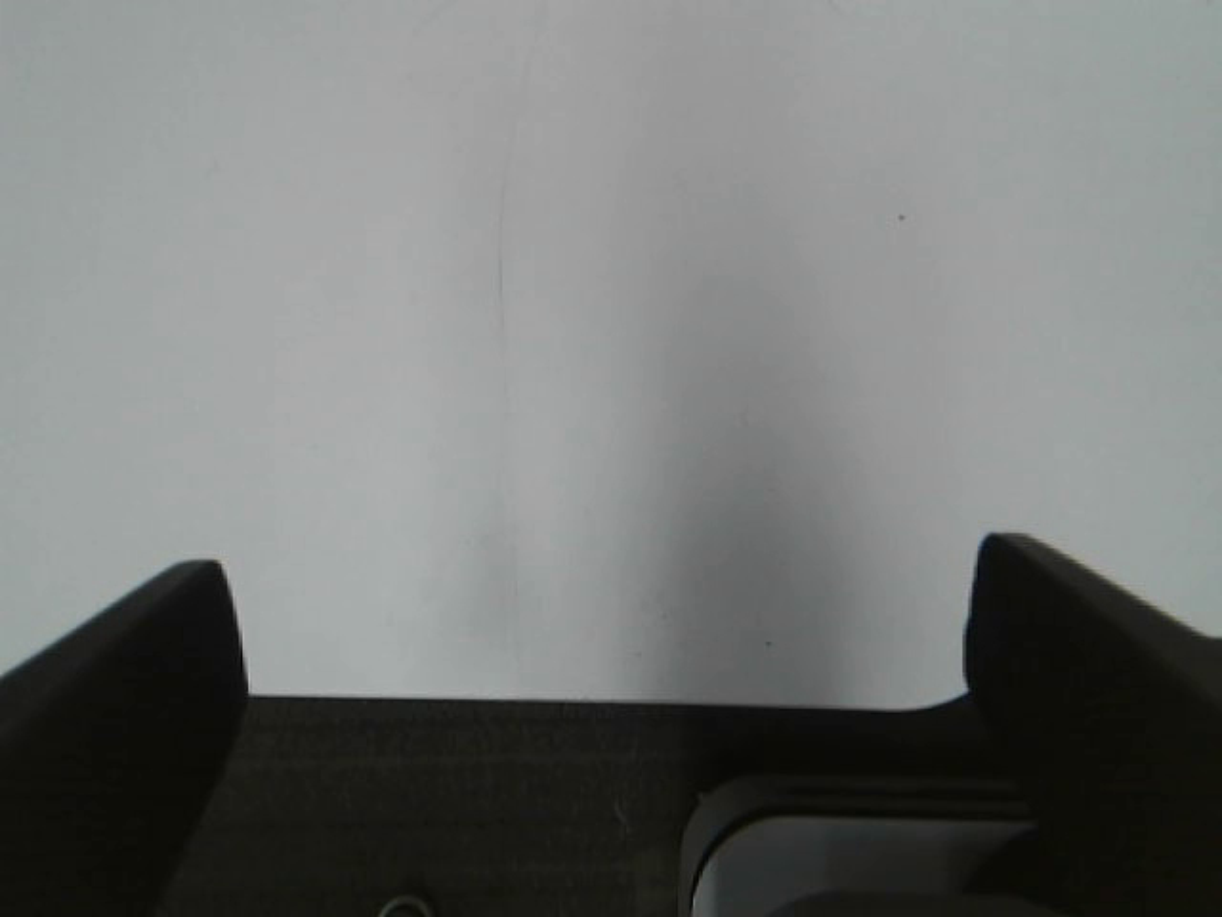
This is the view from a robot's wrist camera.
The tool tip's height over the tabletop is 19.0 centimeters.
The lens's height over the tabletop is 31.3 centimeters.
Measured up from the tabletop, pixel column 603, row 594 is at 0.0 centimeters.
